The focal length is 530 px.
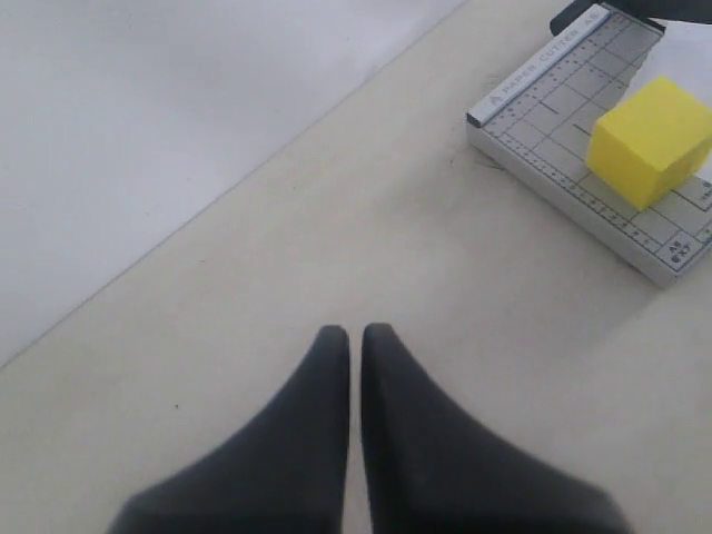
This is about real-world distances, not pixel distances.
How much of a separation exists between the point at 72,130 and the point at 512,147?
370 mm

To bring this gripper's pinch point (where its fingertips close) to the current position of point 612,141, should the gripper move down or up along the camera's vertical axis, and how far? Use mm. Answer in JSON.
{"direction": "up", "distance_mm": 102}

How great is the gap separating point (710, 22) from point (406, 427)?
521 millimetres

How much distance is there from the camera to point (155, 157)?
0.50m

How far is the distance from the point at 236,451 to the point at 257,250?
48.5 cm

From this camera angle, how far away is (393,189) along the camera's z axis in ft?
1.75

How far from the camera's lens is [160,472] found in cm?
47.3

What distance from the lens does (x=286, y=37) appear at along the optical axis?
497 millimetres

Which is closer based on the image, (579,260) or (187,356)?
(579,260)

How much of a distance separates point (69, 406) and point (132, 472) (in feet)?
0.33

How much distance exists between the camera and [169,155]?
20.12 inches

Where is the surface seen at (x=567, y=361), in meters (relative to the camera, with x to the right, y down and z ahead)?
(0.173, 0.094, 0.427)

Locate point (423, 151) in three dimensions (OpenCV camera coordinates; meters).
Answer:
(0.076, -0.092, 0.543)

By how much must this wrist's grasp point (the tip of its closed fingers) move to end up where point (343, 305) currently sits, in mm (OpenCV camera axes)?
(-5, 30, 375)

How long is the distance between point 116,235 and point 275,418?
51.5 cm

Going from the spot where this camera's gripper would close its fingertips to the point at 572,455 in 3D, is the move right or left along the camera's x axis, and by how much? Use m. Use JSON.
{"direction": "right", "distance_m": 0.165}

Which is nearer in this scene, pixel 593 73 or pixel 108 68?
pixel 108 68

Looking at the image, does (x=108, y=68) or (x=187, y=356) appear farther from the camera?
(x=187, y=356)

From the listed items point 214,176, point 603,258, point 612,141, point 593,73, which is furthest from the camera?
point 214,176

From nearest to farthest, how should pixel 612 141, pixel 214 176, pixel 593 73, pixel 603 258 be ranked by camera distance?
1. pixel 612 141
2. pixel 603 258
3. pixel 593 73
4. pixel 214 176

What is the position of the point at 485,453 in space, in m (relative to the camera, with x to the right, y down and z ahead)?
(0.017, 0.026, 0.067)

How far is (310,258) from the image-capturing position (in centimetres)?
52.6

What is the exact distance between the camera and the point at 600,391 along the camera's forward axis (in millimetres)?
413

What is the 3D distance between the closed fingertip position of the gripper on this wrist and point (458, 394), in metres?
0.34

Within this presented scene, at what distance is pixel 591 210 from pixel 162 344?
1.339 feet

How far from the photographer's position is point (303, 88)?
55.4cm

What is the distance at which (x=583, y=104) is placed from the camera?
18.78 inches
